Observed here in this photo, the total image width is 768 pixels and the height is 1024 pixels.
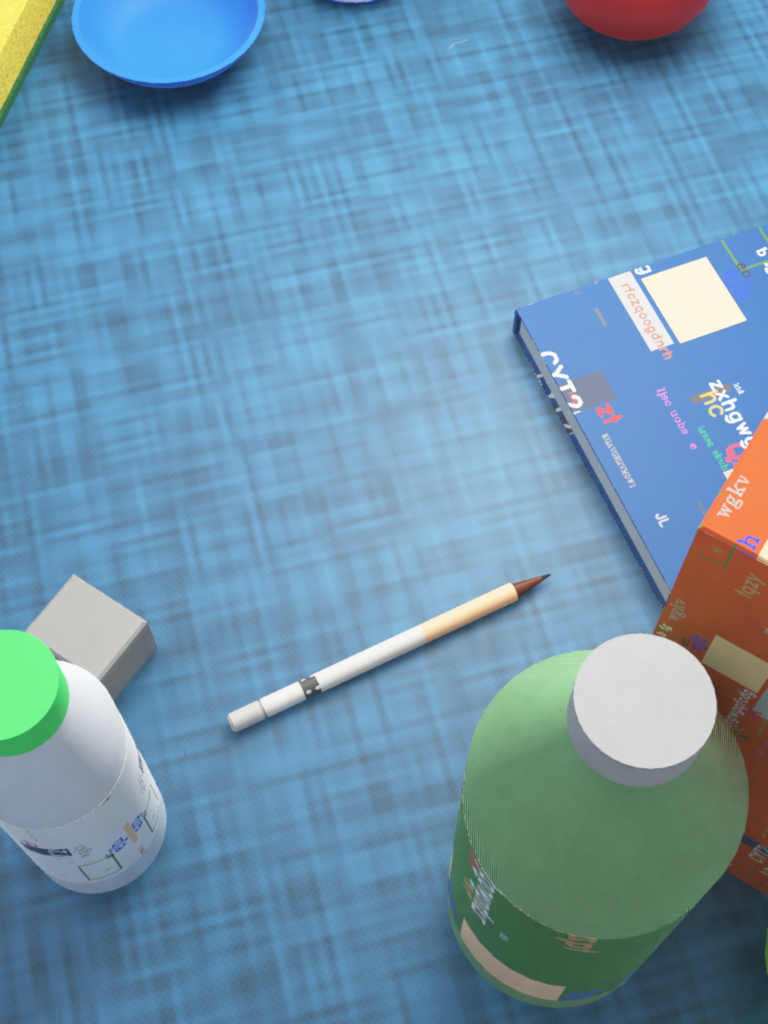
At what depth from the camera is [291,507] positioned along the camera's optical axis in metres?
0.53

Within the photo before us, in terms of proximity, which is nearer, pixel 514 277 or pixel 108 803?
pixel 108 803

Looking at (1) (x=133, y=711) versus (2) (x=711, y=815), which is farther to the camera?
(1) (x=133, y=711)

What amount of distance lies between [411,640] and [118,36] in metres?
0.33

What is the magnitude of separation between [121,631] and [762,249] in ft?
0.98

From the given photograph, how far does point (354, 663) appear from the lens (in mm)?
488

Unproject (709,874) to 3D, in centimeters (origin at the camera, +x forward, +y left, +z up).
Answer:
(32.5, -7.7, -8.6)

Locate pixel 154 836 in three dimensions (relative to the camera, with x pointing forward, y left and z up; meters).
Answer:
(0.453, 0.076, -0.107)

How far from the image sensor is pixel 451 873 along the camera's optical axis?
1.390 feet

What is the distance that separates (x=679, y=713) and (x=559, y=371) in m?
0.27

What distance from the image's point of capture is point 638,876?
1.036ft

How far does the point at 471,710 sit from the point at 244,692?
3.19 inches

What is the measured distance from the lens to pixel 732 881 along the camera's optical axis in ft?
1.50

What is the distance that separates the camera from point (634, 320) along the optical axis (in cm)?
54.6

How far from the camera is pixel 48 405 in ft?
1.80

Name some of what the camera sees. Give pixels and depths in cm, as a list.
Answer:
- bottle [592, 818]: 30.8 cm
- bowl [166, 37]: 63.7 cm

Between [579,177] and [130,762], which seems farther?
[579,177]

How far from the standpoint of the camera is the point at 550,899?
0.33m
